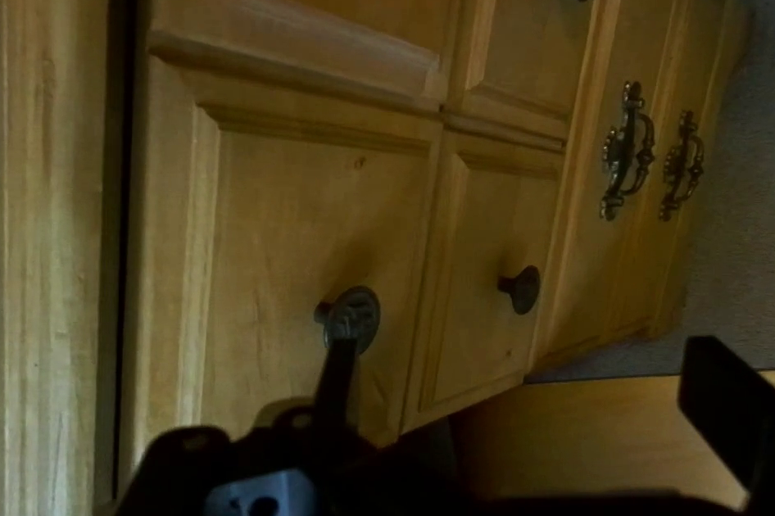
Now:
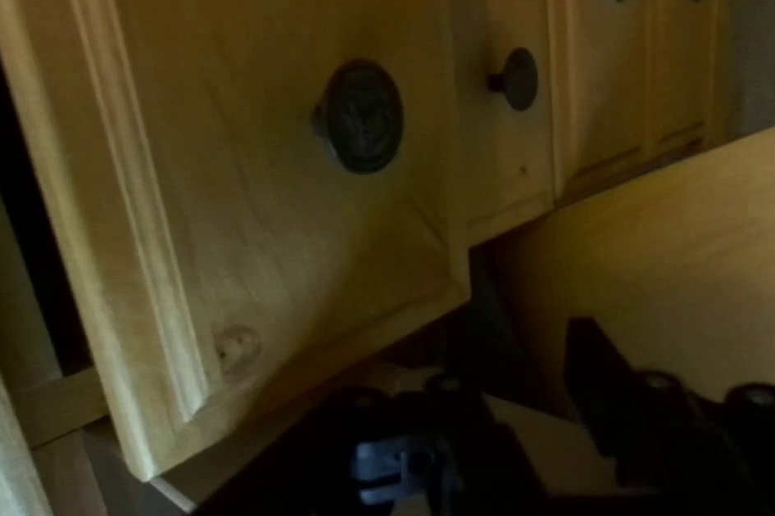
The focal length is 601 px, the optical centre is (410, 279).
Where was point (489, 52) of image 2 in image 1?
[505, 260]
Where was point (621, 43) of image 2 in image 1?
[602, 253]
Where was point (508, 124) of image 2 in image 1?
[504, 316]
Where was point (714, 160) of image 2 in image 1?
[663, 385]
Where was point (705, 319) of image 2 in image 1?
hidden
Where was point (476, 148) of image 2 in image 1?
[477, 336]
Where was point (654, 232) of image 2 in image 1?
[603, 428]
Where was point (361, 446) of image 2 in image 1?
on the gripper
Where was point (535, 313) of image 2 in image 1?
[484, 465]
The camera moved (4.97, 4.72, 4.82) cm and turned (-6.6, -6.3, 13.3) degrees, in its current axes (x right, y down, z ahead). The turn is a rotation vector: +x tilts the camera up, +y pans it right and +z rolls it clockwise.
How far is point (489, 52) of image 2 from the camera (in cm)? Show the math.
In image 1: (505, 260)
Lens distortion: small
Without the rotation = (505, 260) rotated by (6.6, 6.3, -13.3) degrees = (560, 159)
Shift in y = 159 − 52 = 107 px
Pixels from centre = 159 − 279 = -120 px
Depth = (focal length × move down − pixels from centre × move ahead) ÷ shift = (601 × 4.72 − (-120) × 4.82) ÷ 107 = (2836.72 − (-578.4)) ÷ 107 = 3415.12 ÷ 107 = 31.9 cm
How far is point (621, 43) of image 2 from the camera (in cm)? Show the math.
In image 1: (602, 253)
Lens distortion: small
Without the rotation = (602, 253) rotated by (6.6, 6.3, -13.3) degrees = (661, 127)
Shift in y = 127 − 43 = 84 px
Pixels from centre = 127 − 279 = -152 px
Depth = (focal length × move down − pixels from centre × move ahead) ÷ shift = (601 × 4.72 − (-152) × 4.82) ÷ 84 = (2836.72 − (-732.64)) ÷ 84 = 3569.36 ÷ 84 = 42.5 cm
